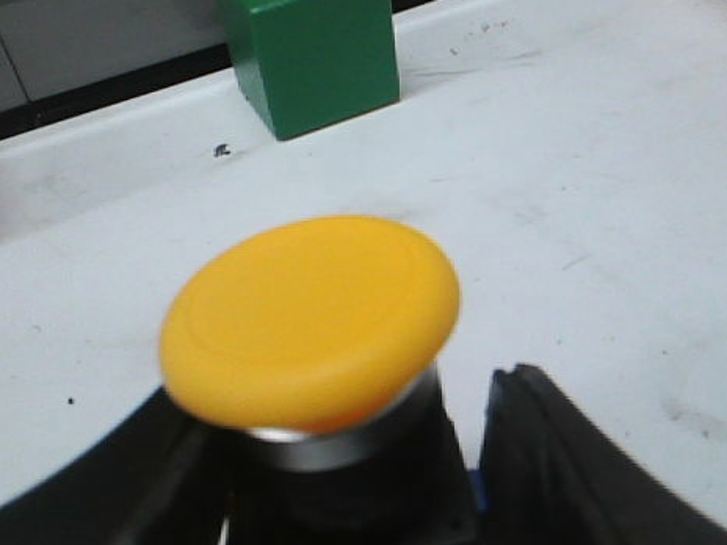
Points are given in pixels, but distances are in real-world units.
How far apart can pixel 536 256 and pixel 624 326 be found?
0.106ft

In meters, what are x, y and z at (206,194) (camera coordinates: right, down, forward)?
(-0.051, -0.025, 0.248)

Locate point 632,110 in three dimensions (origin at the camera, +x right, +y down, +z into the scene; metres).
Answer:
(0.091, -0.055, 0.256)

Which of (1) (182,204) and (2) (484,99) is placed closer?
(1) (182,204)

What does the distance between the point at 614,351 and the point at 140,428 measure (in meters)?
0.122

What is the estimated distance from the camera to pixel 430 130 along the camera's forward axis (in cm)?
26.2

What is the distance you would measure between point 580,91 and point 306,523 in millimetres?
209

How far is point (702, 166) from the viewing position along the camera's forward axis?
0.752 ft

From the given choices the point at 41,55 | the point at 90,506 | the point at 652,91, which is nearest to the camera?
the point at 90,506

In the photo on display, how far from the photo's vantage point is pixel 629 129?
0.816 feet

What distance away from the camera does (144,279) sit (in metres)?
0.220

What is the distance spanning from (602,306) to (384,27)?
0.400 ft

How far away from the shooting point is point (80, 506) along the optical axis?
7.8cm

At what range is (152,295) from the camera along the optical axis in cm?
21.5

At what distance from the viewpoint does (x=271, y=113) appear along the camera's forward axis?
0.258 m

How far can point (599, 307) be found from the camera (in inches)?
7.56

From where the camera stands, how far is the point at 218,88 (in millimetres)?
301

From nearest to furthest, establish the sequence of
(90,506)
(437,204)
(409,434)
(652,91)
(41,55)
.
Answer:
(90,506)
(409,434)
(437,204)
(652,91)
(41,55)

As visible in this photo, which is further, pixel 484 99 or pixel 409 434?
pixel 484 99

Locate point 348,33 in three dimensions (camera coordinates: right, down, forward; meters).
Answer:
(-0.005, -0.079, 0.250)

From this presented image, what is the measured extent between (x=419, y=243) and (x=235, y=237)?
13.4 centimetres

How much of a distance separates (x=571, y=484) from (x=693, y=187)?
0.164 metres

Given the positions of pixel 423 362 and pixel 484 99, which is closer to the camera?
pixel 423 362
